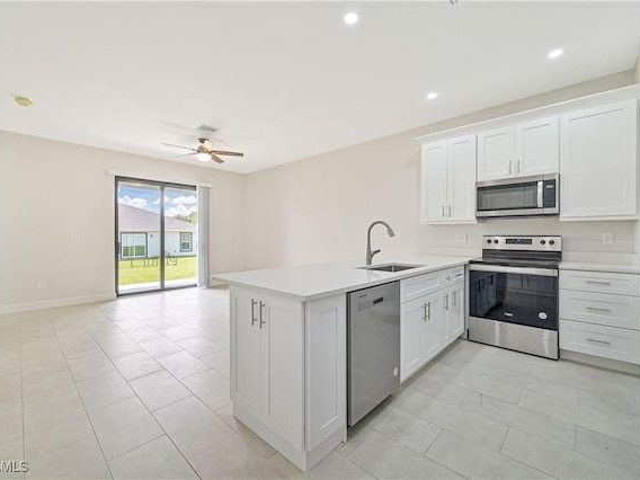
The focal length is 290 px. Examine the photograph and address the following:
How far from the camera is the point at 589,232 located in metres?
3.10

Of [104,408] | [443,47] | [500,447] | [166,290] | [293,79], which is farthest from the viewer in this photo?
[166,290]

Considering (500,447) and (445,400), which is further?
(445,400)

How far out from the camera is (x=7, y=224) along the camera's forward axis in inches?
169

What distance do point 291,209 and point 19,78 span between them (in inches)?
167

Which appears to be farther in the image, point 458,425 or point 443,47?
point 443,47

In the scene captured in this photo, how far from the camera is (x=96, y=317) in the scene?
4.19 metres

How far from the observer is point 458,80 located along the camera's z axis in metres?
3.06

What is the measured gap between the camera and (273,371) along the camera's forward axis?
1.61 metres

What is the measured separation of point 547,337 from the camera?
2.86 m

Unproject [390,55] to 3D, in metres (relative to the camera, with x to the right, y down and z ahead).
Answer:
(0.61, -1.62, 2.61)

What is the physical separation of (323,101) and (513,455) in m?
3.51

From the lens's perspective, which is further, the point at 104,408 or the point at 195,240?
the point at 195,240

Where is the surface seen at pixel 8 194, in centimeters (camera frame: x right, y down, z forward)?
(-472, -69, 430)

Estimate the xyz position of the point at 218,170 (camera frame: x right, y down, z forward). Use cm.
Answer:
(-240, -162, 682)

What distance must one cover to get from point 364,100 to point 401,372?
290cm

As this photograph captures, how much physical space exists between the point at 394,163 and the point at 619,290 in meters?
2.90

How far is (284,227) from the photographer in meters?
6.39

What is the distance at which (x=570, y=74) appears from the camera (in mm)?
3021

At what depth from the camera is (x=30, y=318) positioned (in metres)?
4.09

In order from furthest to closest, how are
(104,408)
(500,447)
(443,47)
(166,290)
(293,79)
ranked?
(166,290)
(293,79)
(443,47)
(104,408)
(500,447)

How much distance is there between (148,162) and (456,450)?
644 cm

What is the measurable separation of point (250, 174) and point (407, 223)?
4.37 metres
